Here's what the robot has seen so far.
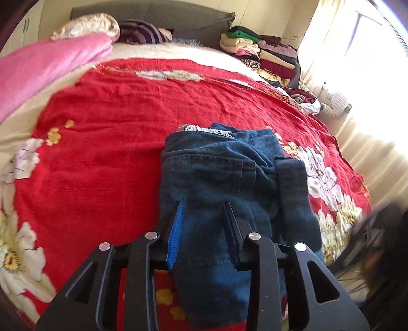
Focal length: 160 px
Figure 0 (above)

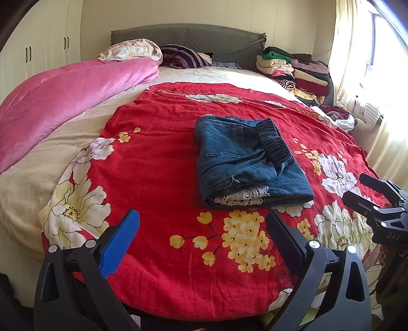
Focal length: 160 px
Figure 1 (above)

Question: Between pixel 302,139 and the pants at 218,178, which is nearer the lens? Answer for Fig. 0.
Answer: The pants at 218,178.

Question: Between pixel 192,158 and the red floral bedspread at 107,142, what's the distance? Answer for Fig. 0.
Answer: 0.12 metres.

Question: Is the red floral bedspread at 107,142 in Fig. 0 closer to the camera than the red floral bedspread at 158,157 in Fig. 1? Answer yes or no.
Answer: Yes.

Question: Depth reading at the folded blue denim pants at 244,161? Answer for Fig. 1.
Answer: 0.20 metres.

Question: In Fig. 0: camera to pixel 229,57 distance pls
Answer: 1.06 metres.

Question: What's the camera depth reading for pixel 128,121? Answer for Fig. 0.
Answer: 0.21 metres.

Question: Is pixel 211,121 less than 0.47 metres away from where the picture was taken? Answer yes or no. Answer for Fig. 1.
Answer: Yes.

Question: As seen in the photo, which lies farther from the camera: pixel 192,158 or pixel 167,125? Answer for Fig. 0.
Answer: Pixel 167,125.

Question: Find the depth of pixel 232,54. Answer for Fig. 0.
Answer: 1.38 metres.

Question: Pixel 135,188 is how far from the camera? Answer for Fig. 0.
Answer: 0.15 metres.

